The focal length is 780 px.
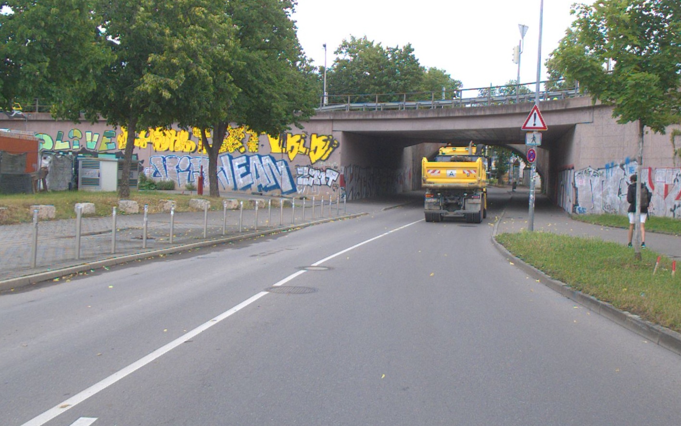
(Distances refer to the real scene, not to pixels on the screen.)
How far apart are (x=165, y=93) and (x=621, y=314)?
70.6 ft

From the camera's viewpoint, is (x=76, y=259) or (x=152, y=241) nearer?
(x=76, y=259)

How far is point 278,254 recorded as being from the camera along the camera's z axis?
58.0 ft

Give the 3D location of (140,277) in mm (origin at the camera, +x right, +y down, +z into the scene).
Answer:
(-3283, 1003, 12820)

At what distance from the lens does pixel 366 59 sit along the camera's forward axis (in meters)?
78.0

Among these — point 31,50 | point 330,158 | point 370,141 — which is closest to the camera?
point 31,50

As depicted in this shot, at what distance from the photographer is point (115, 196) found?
32114 millimetres

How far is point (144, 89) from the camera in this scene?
1105 inches

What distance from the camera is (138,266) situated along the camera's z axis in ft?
47.5

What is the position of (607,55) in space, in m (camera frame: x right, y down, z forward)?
(4.79, -2.69, 13.75)

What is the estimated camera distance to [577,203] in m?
38.1

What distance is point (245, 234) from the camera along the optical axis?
2323 centimetres

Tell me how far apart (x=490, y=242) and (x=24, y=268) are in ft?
46.2

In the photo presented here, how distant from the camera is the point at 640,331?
8830mm

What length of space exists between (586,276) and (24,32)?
16.1 m

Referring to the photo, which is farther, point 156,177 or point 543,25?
point 156,177

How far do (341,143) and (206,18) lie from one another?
20.2 metres

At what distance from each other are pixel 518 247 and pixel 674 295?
8.81m

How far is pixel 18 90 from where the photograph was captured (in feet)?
72.8

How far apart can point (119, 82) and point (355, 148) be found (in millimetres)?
23922

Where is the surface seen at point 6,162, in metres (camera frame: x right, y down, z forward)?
(-13.93, -1.99, 32.54)

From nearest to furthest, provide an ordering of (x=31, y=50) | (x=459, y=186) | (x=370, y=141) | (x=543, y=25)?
(x=31, y=50) → (x=543, y=25) → (x=459, y=186) → (x=370, y=141)

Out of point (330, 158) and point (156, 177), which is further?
point (156, 177)
